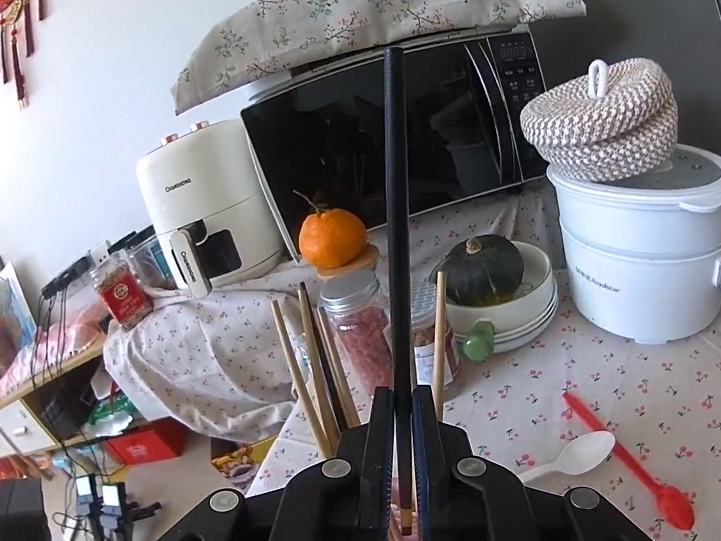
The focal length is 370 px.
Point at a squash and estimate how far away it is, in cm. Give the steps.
Pixel: (331, 238)
Edges: (300, 228), (362, 250)
Span in the image = √((362 − 300)² + (250 − 228)²) = 66 px
Real span ≈ 8.2 cm
Depth = focal length × real span ÷ span in the image = 370 × 8.2 ÷ 66 = 46.0 cm
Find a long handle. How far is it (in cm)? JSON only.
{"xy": [571, 399], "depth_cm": 33.2}
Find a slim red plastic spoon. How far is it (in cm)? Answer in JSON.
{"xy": [673, 503], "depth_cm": 19.7}
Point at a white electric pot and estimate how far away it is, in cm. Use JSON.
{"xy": [653, 263], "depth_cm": 28.8}
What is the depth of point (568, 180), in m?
0.333
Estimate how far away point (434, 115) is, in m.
0.479
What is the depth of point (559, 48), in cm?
59.5
